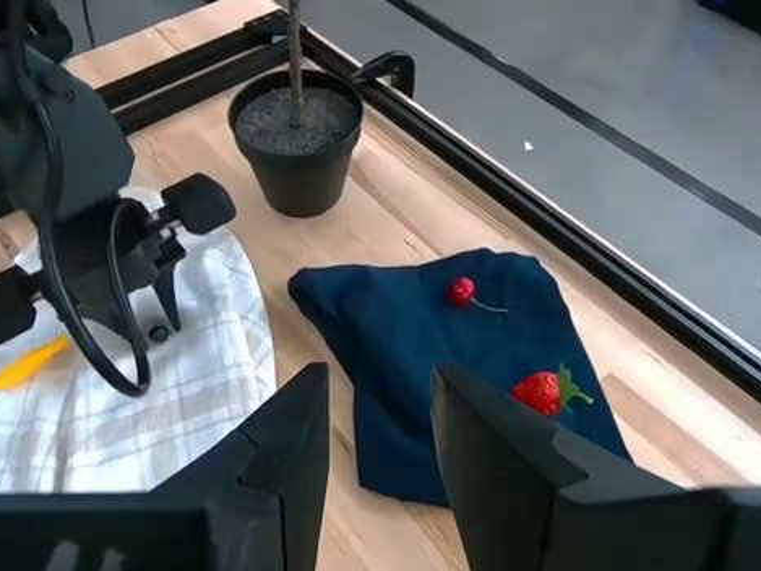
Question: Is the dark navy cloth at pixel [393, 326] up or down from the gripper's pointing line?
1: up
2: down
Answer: 2

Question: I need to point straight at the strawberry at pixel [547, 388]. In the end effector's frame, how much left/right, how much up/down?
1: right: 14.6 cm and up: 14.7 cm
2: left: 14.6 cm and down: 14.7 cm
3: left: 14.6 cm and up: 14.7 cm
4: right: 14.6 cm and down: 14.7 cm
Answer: 4

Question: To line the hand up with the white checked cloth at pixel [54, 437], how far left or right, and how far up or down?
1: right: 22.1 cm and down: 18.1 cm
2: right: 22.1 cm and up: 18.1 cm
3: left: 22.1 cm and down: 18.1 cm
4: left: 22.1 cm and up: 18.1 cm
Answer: 3

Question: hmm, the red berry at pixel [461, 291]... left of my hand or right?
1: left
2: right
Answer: 2

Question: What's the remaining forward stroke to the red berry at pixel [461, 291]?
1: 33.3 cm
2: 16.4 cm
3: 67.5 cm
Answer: 1

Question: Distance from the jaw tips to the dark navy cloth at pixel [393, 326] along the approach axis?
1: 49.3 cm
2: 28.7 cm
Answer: 2

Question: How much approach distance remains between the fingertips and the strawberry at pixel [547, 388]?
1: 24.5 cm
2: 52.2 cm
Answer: 1

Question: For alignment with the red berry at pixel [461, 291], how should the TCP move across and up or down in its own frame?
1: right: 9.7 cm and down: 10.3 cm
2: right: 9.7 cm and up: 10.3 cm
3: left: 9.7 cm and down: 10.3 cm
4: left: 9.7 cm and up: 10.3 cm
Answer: 1

